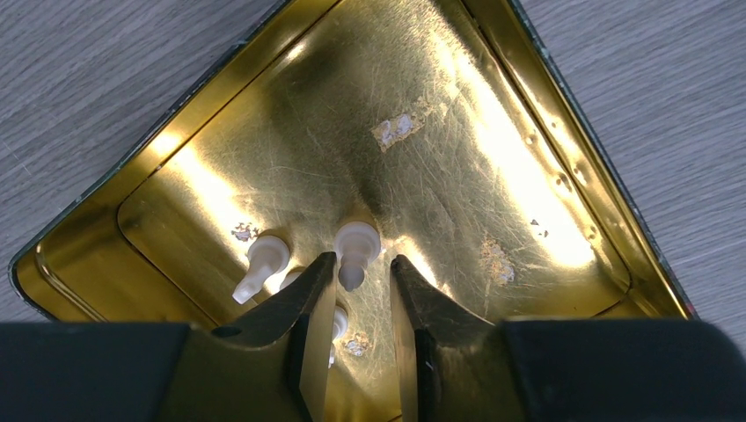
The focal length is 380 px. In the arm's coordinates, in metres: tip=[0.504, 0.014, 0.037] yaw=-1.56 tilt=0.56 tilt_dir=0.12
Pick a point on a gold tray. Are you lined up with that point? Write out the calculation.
Gold tray: at (384, 113)
Spot straight below the gripper: (360, 261)
Gap right in the image ≈ 0.009 m
Gap up in the image ≈ 0.055 m
Image right, in the arm's axes = (cos(yaw), sin(yaw)) = (cos(-1.56), sin(-1.56)) = (0.011, -1.000)
Image up, in the arm's axes = (-sin(yaw), cos(yaw)) = (1.000, 0.011)
Move = gap right * image right + gap up * image up = 0.009 * (0.011, -1.000) + 0.055 * (1.000, 0.011) = (0.055, -0.008) m
New position = tip + move = (0.504, 0.014) + (0.055, -0.008) = (0.559, 0.006) m
Distance to move = sqrt(0.055^2 + (-0.008)^2) = 0.056 m
Lined up (within 0.02 m)? 0.056 >= 0.02, so no
